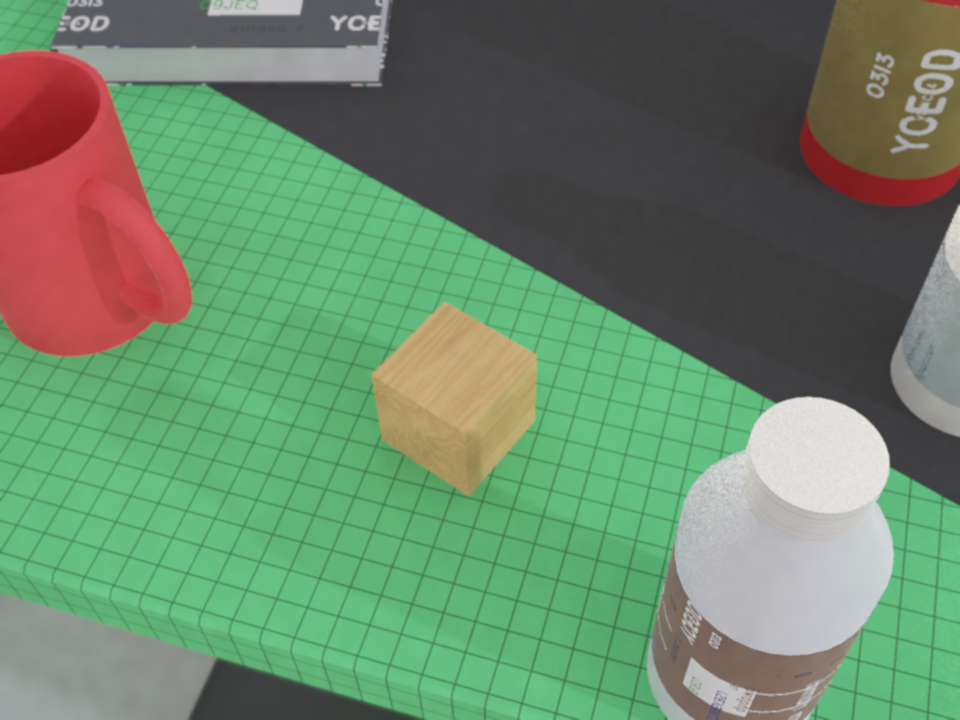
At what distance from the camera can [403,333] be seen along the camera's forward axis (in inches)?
16.86

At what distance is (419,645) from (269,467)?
8.6 cm

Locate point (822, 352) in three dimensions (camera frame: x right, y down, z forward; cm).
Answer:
(12.7, -0.3, 41.8)

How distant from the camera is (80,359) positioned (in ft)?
1.39

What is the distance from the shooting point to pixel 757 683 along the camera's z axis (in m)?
0.29

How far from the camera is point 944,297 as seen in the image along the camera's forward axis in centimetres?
36.3

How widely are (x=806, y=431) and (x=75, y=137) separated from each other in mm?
298

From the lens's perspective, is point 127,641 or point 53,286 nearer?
point 53,286

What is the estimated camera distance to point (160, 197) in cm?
47.6

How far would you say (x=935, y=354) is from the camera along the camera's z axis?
0.38 metres

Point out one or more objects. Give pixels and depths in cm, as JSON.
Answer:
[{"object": "mug", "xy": [62, 221], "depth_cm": 37.4}]

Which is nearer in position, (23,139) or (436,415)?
(436,415)

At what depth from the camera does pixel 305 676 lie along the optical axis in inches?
14.52

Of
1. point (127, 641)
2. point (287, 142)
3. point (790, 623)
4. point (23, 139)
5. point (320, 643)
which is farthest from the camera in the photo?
point (127, 641)

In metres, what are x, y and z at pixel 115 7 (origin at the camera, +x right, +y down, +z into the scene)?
(-0.168, -0.163, 0.521)

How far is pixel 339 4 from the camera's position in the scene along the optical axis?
1.700 ft

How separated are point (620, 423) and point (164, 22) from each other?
284 mm

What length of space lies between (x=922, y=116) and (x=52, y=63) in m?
0.32
